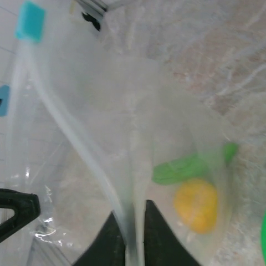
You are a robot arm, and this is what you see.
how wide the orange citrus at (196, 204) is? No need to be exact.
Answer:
Roughly 0.07 m.
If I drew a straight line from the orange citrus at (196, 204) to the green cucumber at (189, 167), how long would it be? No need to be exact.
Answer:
~0.06 m
